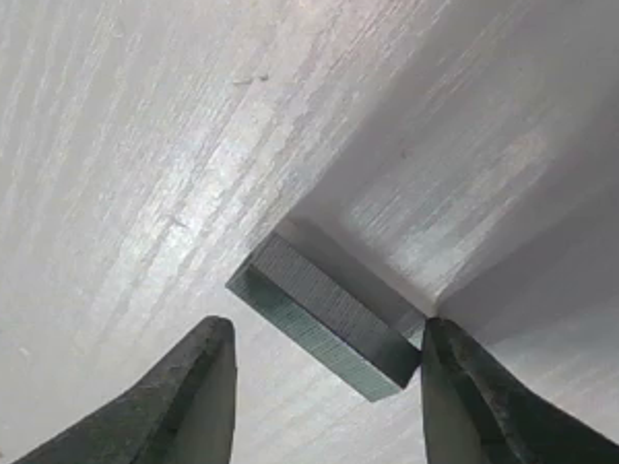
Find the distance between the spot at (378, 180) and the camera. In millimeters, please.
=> 133
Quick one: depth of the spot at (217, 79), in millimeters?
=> 135
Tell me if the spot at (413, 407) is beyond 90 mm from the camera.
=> Yes
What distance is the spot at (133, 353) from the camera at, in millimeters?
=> 194
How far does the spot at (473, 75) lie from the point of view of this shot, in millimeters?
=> 115
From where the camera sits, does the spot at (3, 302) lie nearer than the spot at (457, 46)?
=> No
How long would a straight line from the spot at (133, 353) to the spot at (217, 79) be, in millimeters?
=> 81
